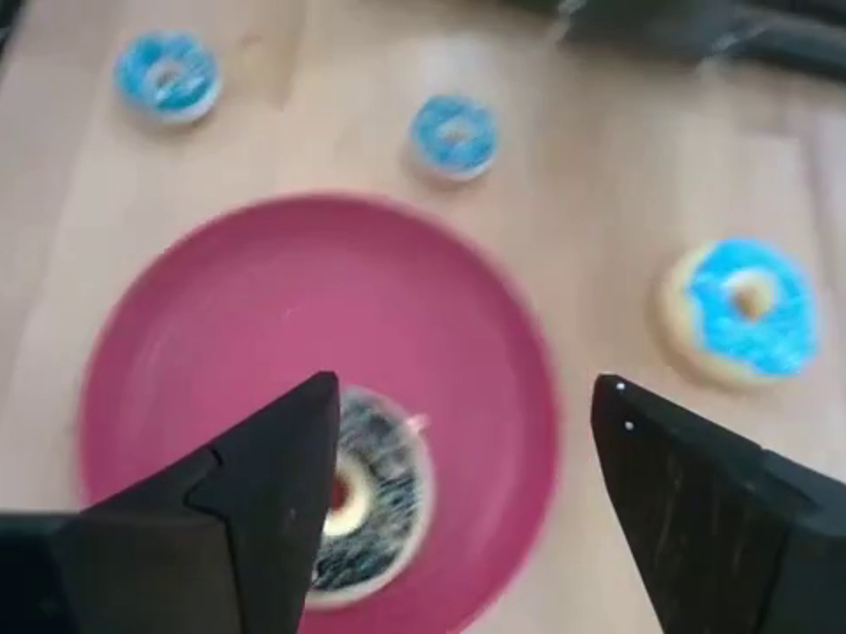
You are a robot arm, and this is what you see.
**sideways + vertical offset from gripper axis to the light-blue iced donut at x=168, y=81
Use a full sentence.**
The sideways and vertical offset from the gripper's axis to the light-blue iced donut at x=168, y=81 is 13.7 cm to the left and 6.5 cm up.

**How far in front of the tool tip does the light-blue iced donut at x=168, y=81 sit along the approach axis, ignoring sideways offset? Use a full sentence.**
Projected onto the approach axis, the distance from the fingertips to the light-blue iced donut at x=168, y=81 comes to 21.3 cm.

